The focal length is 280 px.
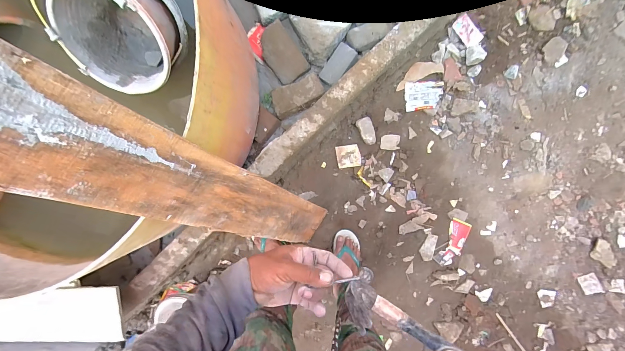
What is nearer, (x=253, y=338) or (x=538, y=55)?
(x=253, y=338)

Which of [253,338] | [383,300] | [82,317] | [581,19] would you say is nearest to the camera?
[383,300]

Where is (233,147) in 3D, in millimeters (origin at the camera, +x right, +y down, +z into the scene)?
(-236, -85, 826)

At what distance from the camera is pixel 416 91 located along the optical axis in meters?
1.17

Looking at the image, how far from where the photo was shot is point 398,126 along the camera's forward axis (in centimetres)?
118.8

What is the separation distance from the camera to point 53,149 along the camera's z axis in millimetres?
379

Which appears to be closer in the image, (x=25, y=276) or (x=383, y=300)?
(x=383, y=300)

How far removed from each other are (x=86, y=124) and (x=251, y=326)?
548 mm

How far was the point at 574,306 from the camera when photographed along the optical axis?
1.18 metres

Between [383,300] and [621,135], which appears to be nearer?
[383,300]

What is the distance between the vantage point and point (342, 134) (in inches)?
46.80

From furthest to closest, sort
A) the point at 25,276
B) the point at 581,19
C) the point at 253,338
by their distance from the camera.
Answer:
1. the point at 581,19
2. the point at 25,276
3. the point at 253,338

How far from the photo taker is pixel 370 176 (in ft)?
3.95

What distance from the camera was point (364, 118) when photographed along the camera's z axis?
1.14 metres

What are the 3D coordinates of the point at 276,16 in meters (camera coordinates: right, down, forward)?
(-0.127, -0.566, 0.988)

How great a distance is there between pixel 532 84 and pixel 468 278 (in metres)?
0.86

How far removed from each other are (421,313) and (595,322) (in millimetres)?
738

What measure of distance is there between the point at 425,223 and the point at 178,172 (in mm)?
1017

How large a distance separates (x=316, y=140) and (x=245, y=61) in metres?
0.38

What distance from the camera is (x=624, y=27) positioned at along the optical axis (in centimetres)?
113.7

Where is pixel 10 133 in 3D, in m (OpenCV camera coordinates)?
(-0.371, -0.051, 0.341)

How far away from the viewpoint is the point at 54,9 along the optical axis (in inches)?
27.04

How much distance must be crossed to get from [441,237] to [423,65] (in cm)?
73.3
